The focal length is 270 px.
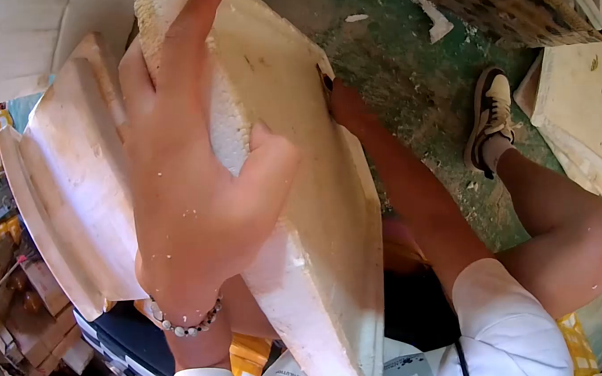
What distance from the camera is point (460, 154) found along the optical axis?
0.657 metres

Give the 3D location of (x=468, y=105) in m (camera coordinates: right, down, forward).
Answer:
(0.444, -0.217, 0.601)

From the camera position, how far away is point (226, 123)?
5.11 inches

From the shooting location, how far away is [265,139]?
124 millimetres

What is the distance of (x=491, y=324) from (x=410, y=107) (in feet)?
1.871

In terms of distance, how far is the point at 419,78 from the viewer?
0.614 metres

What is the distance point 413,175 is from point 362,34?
41.6 centimetres

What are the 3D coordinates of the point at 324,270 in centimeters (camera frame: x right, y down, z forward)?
(2.4, 8.6, 27.7)

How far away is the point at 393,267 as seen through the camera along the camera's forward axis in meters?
0.589

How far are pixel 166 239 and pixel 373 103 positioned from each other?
641 mm

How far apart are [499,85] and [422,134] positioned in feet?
0.838

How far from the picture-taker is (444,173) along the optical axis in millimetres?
692

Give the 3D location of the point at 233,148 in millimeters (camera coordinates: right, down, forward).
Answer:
(-34, -20, 134)

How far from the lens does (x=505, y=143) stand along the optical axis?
0.495 meters

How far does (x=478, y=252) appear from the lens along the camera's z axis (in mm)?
291

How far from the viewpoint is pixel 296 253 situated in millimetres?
150
